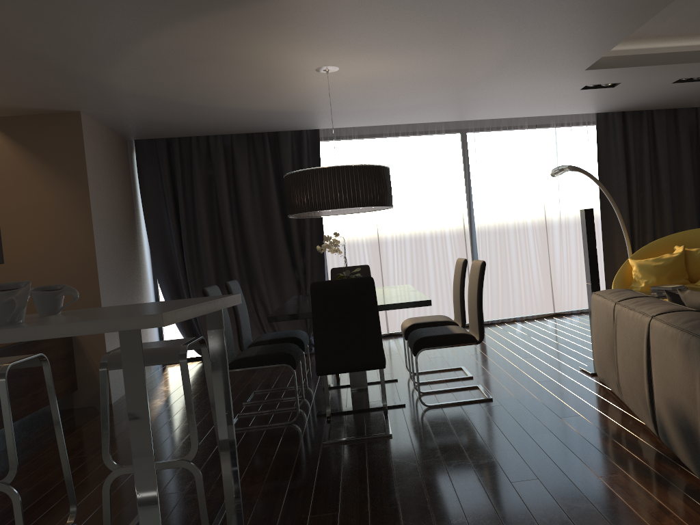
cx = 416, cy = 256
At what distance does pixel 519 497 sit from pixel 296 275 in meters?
4.98

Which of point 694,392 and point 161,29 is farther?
point 161,29

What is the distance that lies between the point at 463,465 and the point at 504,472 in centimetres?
23

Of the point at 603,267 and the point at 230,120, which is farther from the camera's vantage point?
the point at 603,267

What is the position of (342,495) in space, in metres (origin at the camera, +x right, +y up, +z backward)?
(-0.34, -1.11, -2.79)

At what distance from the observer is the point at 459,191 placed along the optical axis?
297 inches

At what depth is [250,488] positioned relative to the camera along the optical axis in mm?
2981

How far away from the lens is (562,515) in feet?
7.86

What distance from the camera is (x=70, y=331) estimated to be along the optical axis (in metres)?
1.76

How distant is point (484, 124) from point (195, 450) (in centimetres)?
598

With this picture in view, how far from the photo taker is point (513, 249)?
303 inches

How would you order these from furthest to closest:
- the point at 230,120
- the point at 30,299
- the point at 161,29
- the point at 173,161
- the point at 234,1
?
the point at 173,161, the point at 230,120, the point at 30,299, the point at 161,29, the point at 234,1

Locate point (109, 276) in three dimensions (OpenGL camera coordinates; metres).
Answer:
(-2.75, -0.18, -5.39)

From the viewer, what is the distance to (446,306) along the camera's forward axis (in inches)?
296

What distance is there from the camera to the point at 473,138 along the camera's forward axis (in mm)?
7549

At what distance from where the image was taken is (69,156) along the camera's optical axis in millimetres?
5075

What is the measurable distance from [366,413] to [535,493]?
1.73 metres

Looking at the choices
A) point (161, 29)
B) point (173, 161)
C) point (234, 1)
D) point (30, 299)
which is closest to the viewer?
point (234, 1)

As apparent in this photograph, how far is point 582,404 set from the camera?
3.86 meters

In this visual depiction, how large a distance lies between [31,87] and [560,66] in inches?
161

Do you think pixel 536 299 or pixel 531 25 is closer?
pixel 531 25

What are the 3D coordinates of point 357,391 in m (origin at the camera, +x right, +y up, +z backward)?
(-0.41, -0.94, -4.18)

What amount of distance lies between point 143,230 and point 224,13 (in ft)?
13.2
